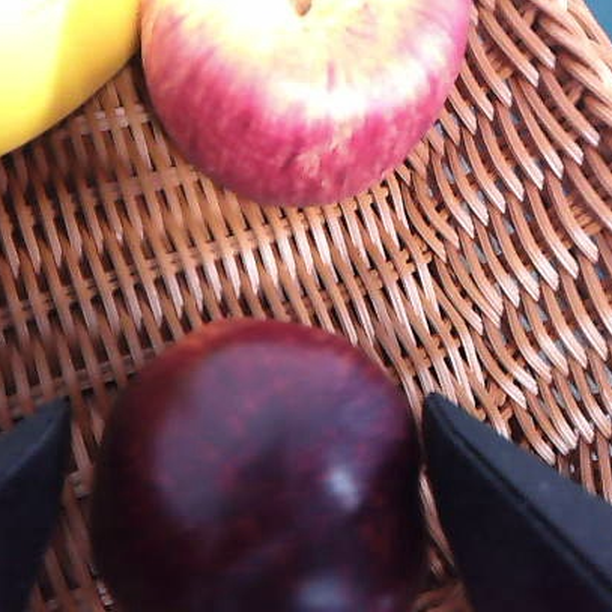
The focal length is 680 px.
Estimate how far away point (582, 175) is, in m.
0.15
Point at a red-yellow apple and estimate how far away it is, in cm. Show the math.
Pixel: (306, 33)
Endpoints: (142, 48), (465, 48)
Size in pixels = 465 - 142 = 323 px
Real size ≈ 6.4 cm
Depth = focal length × real size / size in pixels = 680 × 6.4 / 323 = 13.5 cm
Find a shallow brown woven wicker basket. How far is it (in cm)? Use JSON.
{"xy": [253, 281], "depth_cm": 17.6}
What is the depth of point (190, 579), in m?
0.10
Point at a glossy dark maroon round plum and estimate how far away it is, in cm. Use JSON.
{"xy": [260, 468], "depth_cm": 10.1}
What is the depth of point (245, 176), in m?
0.14
